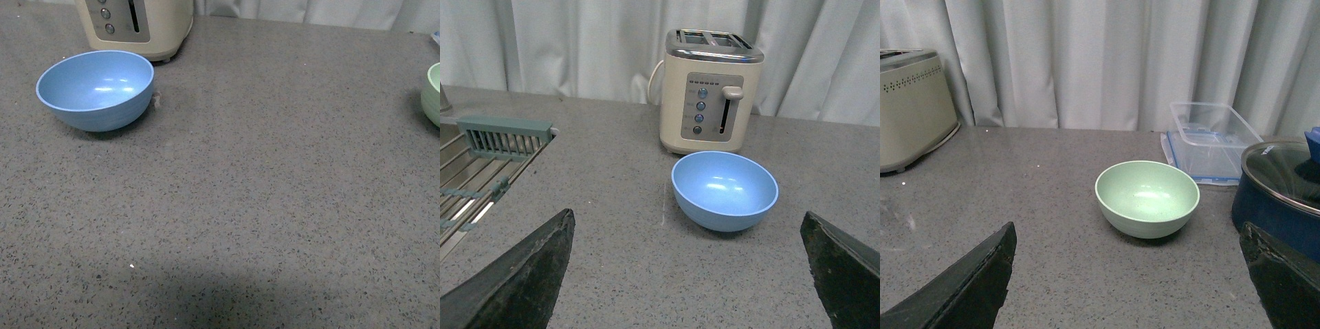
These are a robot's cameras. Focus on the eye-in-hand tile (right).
Quick one: fingertip distance to the green bowl seen at column 1147, row 198?
324 millimeters
